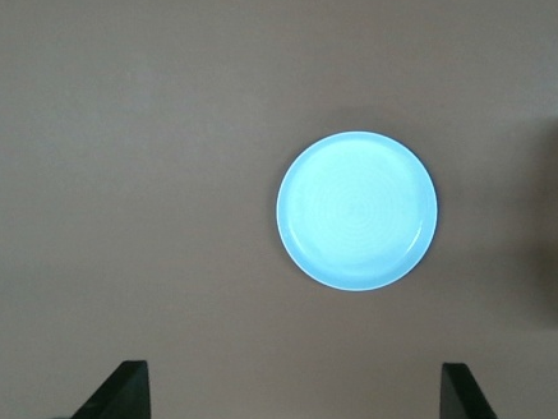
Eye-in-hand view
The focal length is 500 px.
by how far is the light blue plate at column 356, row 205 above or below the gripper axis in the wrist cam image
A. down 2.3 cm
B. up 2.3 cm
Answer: B
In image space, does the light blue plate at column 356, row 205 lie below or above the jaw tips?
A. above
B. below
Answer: A
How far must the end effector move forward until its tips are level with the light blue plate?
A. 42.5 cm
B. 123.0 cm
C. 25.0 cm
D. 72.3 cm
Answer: A
